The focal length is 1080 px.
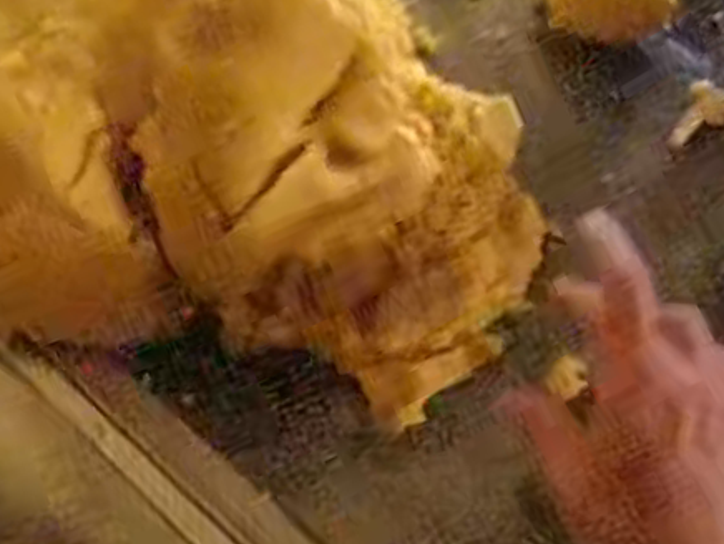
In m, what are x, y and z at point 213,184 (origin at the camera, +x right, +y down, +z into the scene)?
(-0.068, -0.040, 0.498)

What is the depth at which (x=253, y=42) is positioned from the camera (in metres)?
0.489

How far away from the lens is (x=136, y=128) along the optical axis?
0.497 metres

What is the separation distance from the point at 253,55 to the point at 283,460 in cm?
18.9

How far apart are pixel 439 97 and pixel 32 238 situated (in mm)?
214

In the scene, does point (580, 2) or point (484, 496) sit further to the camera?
point (580, 2)

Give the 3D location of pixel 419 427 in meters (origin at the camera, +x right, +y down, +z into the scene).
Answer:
(0.028, 0.075, 0.520)

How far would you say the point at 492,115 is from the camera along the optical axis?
56.9cm

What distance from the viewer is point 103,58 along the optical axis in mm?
505

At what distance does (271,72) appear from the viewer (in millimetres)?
490

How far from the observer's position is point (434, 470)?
49.3cm

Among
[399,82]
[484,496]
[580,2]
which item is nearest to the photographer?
[484,496]

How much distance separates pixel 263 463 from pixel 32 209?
16.2cm

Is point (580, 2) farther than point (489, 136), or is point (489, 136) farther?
point (580, 2)

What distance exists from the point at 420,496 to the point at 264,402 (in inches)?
3.69

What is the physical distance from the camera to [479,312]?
0.541 meters

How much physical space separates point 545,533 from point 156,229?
0.224 m

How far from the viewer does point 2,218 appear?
1.733 ft

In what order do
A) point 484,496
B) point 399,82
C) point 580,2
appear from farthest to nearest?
point 580,2 > point 399,82 > point 484,496

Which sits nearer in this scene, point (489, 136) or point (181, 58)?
point (181, 58)

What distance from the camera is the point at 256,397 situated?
1.746 feet

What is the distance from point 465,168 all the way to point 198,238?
0.462 feet

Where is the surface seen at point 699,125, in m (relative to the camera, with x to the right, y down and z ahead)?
(0.194, -0.084, 0.615)
